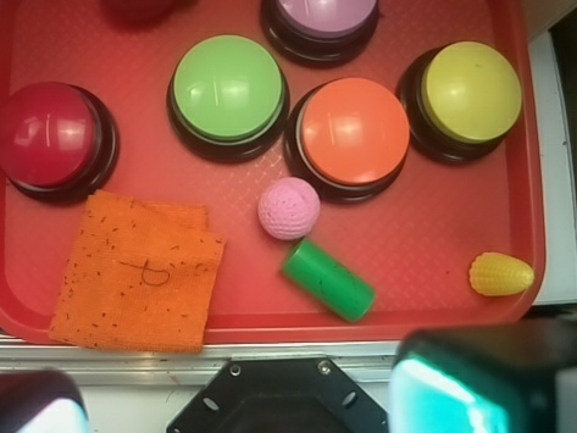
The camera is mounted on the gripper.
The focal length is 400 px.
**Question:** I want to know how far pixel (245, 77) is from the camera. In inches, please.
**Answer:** 10.7

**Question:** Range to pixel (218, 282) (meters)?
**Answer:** 0.283

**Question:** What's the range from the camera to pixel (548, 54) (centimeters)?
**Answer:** 34.8

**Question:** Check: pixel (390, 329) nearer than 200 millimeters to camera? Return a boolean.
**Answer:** false

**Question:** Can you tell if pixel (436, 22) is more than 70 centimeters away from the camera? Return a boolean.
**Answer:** false

